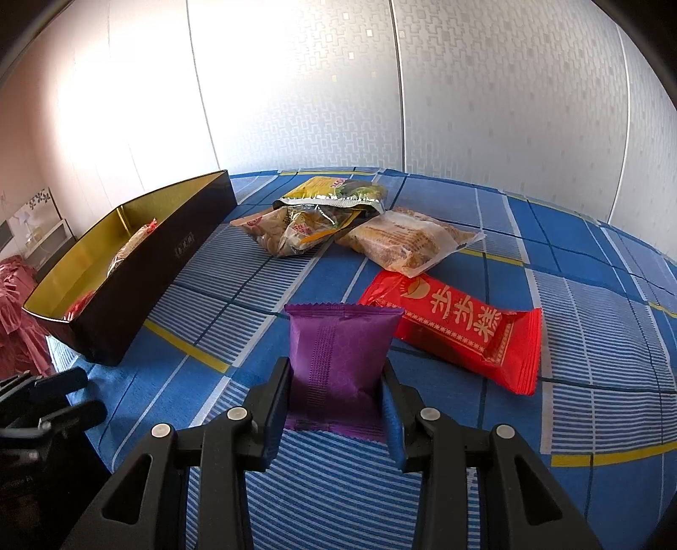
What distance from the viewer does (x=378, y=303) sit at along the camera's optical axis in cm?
14.5

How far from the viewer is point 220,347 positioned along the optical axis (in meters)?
0.151

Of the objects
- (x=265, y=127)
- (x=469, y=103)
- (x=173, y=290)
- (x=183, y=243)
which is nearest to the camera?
(x=173, y=290)

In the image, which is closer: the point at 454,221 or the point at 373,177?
the point at 454,221

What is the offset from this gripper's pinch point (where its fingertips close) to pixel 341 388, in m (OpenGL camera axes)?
(0.002, -0.001, 0.030)

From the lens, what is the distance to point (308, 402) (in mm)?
99

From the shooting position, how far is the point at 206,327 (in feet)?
0.542

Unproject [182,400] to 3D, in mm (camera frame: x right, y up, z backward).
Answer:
(-88, -61, -124)

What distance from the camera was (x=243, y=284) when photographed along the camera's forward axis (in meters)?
0.193

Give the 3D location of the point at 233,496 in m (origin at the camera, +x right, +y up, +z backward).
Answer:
(-0.024, -0.048, -0.045)

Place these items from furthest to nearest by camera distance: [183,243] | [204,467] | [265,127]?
[265,127] → [183,243] → [204,467]

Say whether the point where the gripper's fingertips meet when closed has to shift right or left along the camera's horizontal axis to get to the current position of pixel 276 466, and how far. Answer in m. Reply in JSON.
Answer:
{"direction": "left", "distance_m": 0.027}

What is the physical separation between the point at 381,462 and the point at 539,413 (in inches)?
3.40

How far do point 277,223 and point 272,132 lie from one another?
0.987 ft

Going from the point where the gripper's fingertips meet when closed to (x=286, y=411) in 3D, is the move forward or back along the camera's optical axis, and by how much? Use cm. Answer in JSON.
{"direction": "back", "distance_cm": 3.2}

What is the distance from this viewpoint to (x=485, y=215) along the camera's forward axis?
23.4cm

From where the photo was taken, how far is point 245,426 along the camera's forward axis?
7.1cm

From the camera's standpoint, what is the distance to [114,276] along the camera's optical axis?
0.469 ft

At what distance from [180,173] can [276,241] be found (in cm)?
54.1

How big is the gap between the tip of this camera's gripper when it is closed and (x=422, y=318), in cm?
5.2

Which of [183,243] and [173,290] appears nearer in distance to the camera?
[173,290]

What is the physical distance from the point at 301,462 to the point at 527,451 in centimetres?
9.1

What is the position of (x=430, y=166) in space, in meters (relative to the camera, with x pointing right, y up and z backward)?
(0.149, 0.199, -0.346)

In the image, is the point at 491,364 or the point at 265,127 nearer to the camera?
the point at 491,364

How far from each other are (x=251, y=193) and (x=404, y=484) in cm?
38.2

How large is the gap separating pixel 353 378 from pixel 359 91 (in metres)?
0.395

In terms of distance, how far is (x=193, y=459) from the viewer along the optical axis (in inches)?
2.41
